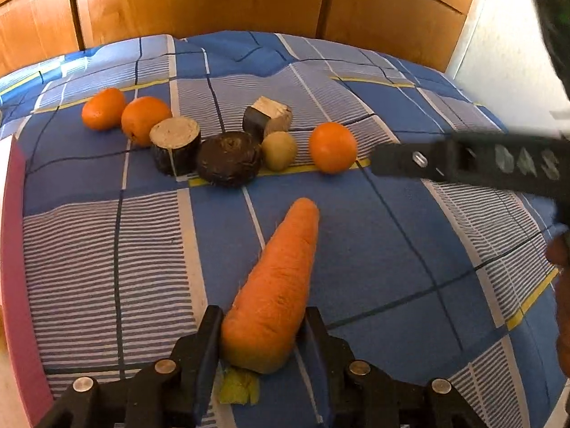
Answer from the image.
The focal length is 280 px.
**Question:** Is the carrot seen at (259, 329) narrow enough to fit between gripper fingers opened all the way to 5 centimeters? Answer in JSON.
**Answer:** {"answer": true}

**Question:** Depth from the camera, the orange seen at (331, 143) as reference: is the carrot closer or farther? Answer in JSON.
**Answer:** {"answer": "closer"}

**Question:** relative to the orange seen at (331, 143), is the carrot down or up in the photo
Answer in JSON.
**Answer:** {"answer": "down"}

